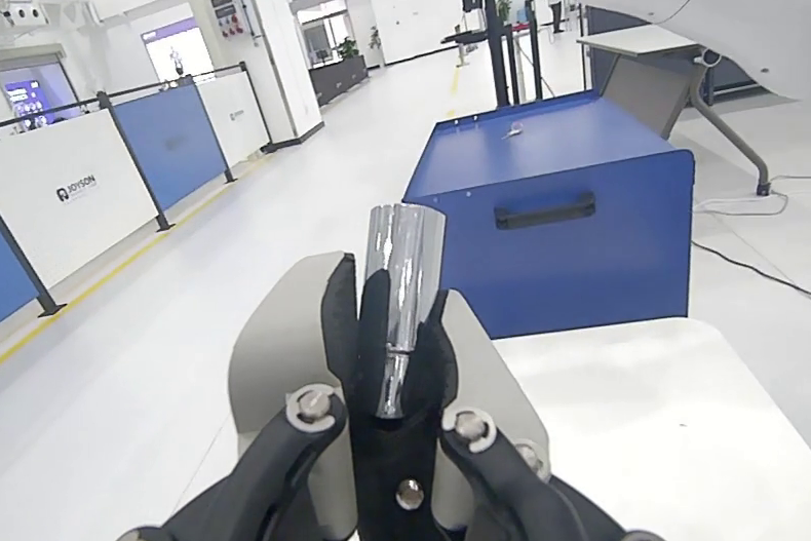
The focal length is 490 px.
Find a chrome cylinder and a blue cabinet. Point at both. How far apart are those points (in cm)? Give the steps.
Chrome cylinder: at (406, 287), depth: about 11.7 cm
Blue cabinet: at (557, 205), depth: about 69.3 cm
Difference across the image: about 26.4 cm
Depth difference = 69.3 - 11.7 = 57.6 cm
Distance = sqrt(difference across the image^2 + depth difference^2) = sqrt(26.4^2 + 57.6^2) = 63.4 cm
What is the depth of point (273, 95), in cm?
600.3
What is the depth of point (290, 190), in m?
4.389
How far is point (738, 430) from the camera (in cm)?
49.8
